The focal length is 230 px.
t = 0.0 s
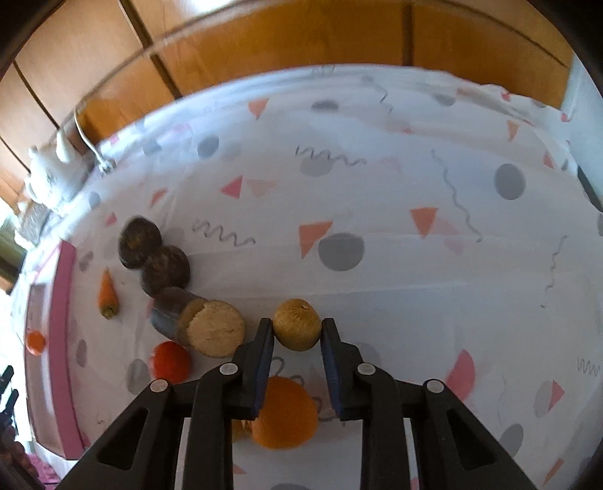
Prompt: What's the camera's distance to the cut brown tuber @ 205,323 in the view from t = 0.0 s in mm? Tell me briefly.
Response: Estimated at 120 mm.

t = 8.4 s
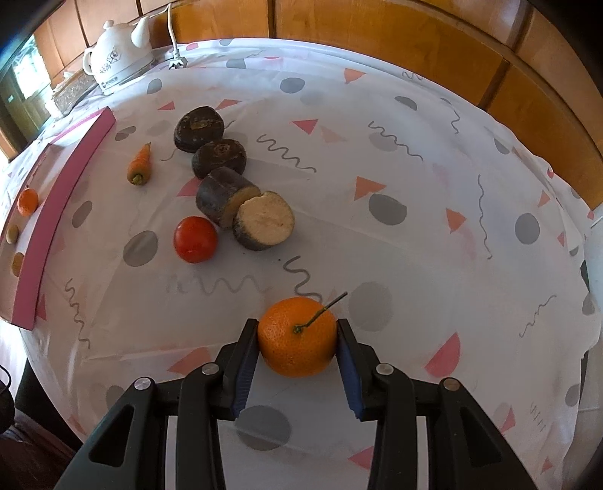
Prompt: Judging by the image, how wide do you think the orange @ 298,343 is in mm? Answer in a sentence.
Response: I'd estimate 38 mm.

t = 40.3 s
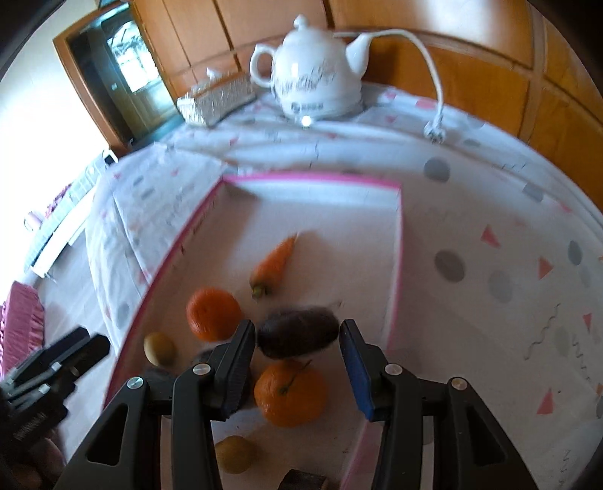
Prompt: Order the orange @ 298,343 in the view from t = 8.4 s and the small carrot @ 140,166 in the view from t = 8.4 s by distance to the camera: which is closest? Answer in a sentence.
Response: The orange sits closer.

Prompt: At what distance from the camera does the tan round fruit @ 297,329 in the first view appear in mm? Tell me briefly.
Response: Maybe 106 mm.

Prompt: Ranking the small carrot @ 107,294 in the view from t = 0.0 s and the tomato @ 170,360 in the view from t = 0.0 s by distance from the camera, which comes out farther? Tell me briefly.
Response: The small carrot, I'd say.

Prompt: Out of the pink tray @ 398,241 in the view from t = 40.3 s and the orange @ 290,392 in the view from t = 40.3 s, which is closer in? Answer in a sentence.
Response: That's the orange.

